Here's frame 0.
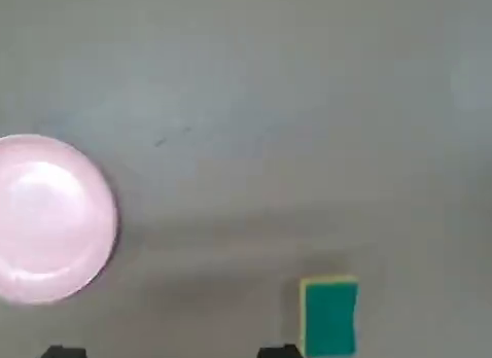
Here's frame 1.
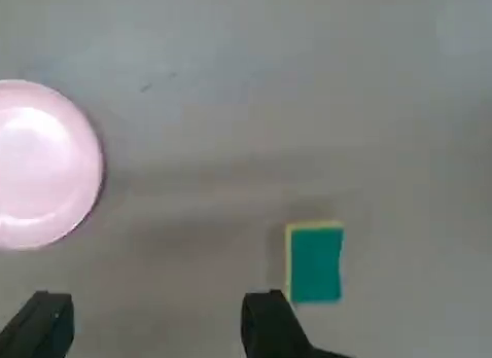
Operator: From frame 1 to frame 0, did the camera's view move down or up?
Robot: up
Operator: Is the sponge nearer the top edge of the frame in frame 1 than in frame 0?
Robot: yes
